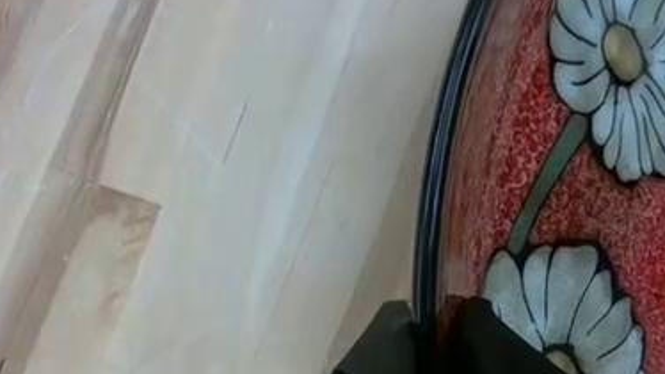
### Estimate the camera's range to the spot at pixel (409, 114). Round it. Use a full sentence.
The depth of the spot at pixel (409, 114) is 22 cm.

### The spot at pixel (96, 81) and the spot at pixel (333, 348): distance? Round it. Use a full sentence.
The distance of the spot at pixel (96, 81) from the spot at pixel (333, 348) is about 13 cm.

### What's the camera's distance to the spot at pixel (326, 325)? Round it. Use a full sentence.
In this image, the depth of the spot at pixel (326, 325) is roughly 20 cm.

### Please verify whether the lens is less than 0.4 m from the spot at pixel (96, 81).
yes

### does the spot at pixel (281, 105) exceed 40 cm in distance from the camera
no

